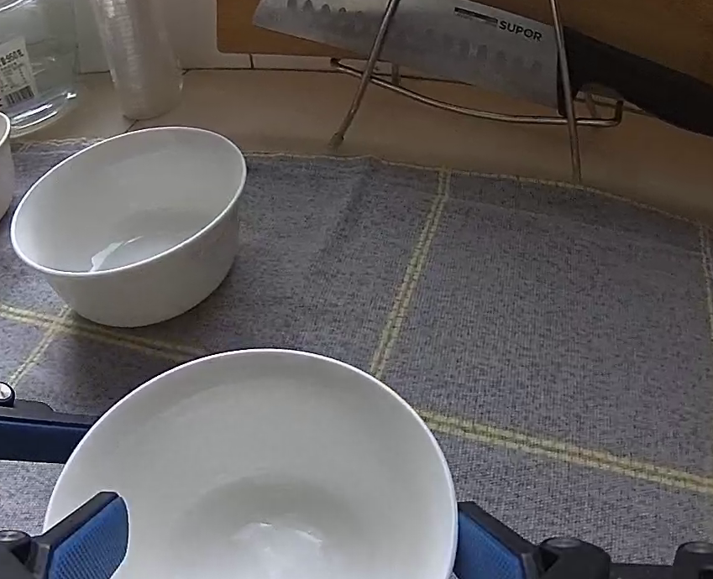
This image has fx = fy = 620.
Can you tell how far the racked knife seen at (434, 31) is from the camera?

Around 314 millimeters

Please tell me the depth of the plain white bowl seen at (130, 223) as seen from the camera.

Around 306 millimeters

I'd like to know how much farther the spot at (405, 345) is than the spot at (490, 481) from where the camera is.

Around 46 millimeters

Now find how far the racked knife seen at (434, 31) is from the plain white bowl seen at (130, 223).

Around 188 millimeters

